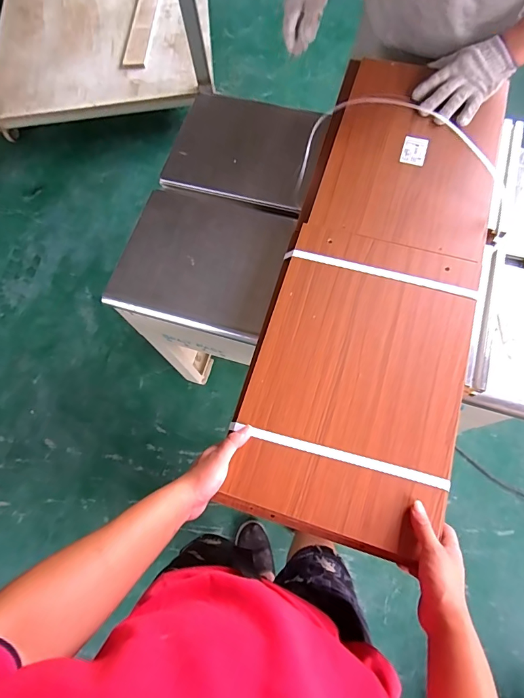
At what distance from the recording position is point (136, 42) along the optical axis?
1.832 meters

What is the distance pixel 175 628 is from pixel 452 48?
1035 mm

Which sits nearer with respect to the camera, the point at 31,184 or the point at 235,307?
the point at 235,307

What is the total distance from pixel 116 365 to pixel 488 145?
1.347 metres

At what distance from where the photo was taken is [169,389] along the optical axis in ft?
4.897

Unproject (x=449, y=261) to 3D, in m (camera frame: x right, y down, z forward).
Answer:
(0.304, -0.142, 0.645)

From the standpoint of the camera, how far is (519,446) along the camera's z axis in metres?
1.373

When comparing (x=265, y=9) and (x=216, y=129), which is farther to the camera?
(x=265, y=9)

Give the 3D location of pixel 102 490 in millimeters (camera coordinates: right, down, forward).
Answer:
(-561, 497, 1404)

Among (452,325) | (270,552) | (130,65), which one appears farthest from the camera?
(130,65)

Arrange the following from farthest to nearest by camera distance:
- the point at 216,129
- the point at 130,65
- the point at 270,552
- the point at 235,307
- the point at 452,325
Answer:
the point at 130,65 → the point at 270,552 → the point at 216,129 → the point at 235,307 → the point at 452,325

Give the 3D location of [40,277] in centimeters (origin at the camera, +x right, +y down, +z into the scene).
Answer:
(-94.2, -30.6, 168.7)

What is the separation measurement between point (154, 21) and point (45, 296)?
4.609 feet

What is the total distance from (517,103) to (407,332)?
1.688 m

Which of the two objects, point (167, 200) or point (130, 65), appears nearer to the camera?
point (167, 200)

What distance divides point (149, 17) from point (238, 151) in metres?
1.615

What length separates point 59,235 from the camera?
5.766 feet

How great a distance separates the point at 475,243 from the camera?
0.655 metres

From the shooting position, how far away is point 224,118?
852mm

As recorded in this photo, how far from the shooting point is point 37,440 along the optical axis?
1.467 metres

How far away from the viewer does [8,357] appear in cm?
157.2

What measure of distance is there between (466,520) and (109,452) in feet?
4.091

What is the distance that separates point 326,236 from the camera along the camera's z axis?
2.234ft
